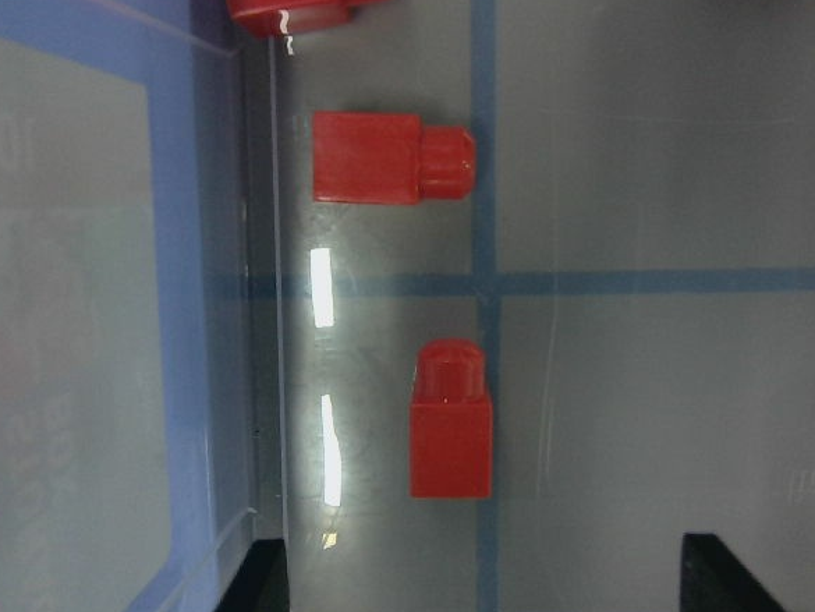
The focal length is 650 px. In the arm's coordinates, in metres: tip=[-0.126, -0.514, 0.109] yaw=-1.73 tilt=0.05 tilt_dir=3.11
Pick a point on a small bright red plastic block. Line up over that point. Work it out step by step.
Small bright red plastic block: pixel (452, 421)
Going straight down, the gripper lands at: (463, 437)
Gap right in the image ≈ -0.004 m
Gap up in the image ≈ 0.006 m
Image right, in the arm's axes = (cos(yaw), sin(yaw)) = (cos(-1.73), sin(-1.73)) = (-0.159, -0.987)
Image up, in the arm's axes = (-sin(yaw), cos(yaw)) = (0.987, -0.159)
Move = gap right × image right + gap up × image up = -0.004 × (-0.159, -0.987) + 0.006 × (0.987, -0.159) = (0.007, 0.003) m
Target = tip + move = (-0.126, -0.514) + (0.007, 0.003) = (-0.119, -0.511) m
Distance to move = √(0.007² + 0.003²) = 0.008 m
Lined up already (within 0.02 m)? 0.008 < 0.02, so yes
